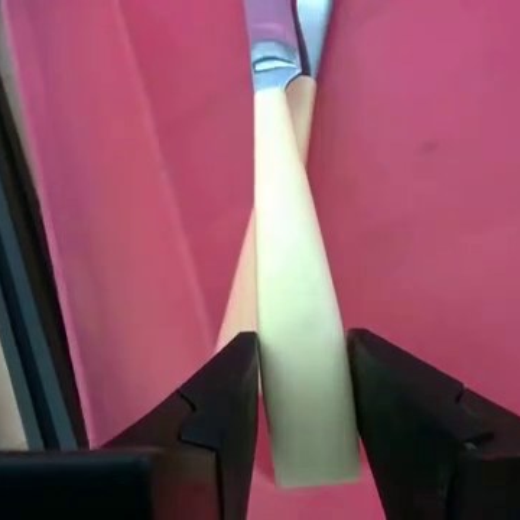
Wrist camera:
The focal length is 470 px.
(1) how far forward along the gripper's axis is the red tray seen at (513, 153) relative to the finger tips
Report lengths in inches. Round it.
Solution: About 2 in
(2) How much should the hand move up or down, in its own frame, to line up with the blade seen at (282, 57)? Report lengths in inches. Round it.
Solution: 3 in up
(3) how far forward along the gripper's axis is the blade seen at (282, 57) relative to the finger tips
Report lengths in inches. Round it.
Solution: About 2 in
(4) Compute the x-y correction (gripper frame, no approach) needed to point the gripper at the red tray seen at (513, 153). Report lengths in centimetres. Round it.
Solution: 7 cm right and 4 cm up
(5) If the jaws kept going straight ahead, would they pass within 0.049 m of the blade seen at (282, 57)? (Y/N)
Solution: N
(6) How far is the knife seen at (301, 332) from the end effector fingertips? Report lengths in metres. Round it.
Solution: About 0.01 m
